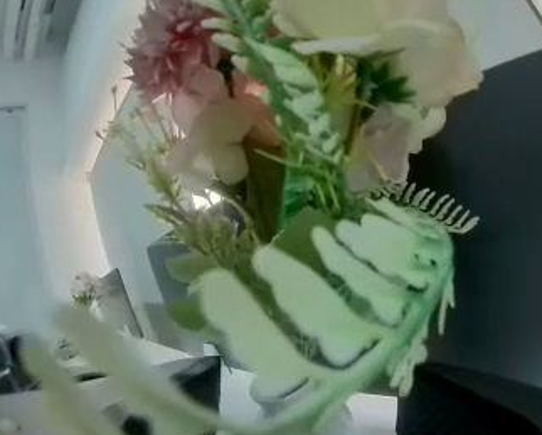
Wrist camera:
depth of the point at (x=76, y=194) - 1547 millimeters
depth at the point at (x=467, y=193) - 124 millimeters
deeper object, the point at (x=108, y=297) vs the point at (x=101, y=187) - The point at (x=101, y=187)
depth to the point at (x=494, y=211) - 114 millimeters
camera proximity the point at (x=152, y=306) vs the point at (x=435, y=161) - The point at (x=435, y=161)
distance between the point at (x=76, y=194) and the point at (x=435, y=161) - 2000 millimeters
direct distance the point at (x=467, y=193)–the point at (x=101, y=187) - 1652 millimeters
